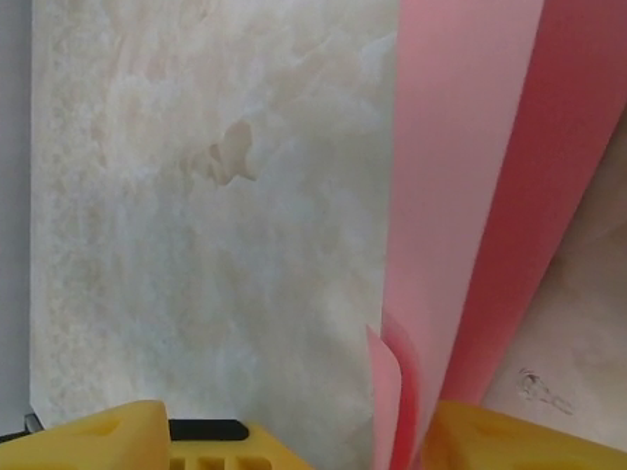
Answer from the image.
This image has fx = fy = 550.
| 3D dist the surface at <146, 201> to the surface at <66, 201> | 20.4 centimeters |
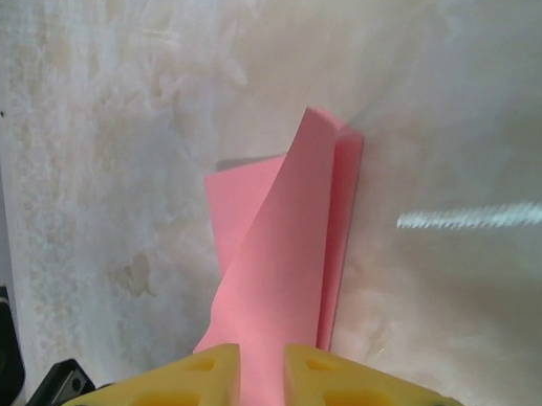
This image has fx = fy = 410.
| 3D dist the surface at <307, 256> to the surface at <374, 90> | 5.4 centimeters |
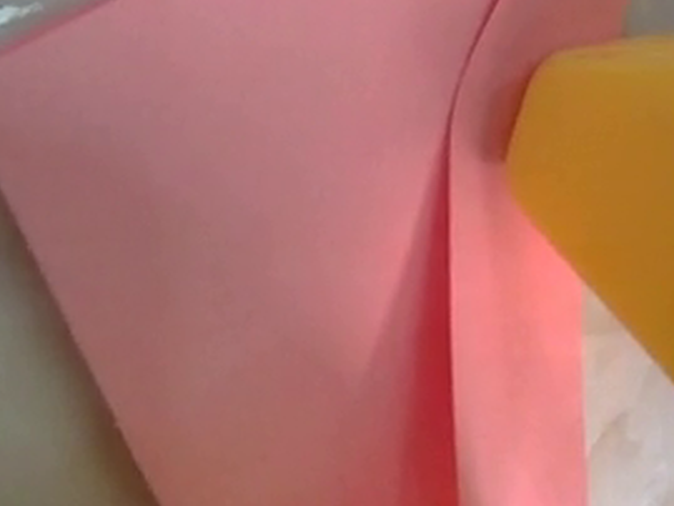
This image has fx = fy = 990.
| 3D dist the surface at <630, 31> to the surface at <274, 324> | 6.4 centimeters |
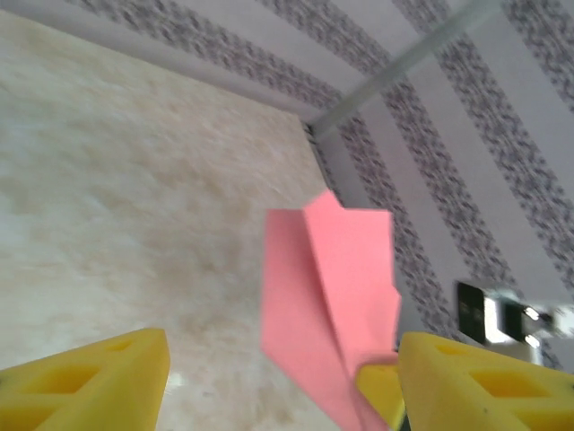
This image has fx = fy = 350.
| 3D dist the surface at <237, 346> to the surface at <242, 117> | 42.4 centimeters |
